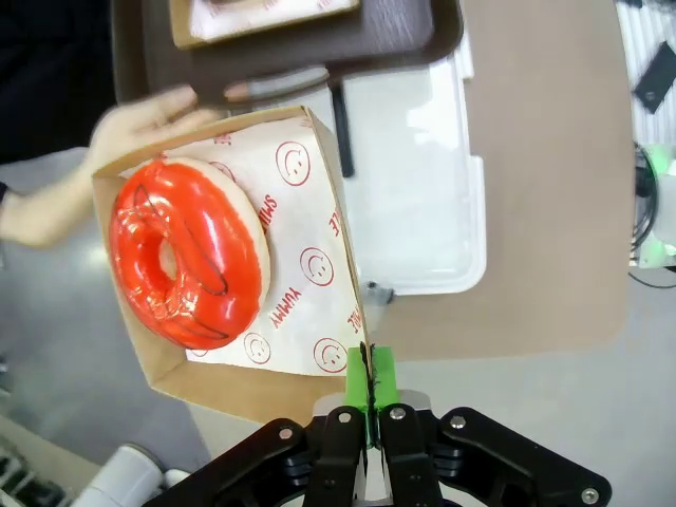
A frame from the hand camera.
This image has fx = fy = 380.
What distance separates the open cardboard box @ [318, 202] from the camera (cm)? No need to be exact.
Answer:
15 centimeters
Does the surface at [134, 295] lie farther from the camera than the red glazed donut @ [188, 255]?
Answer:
yes
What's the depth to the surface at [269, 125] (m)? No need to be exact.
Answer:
0.14 meters
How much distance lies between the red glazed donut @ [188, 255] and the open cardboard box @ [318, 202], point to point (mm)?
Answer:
54 millimeters
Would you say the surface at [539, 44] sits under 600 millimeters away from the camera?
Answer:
yes
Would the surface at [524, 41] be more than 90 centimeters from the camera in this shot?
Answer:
no
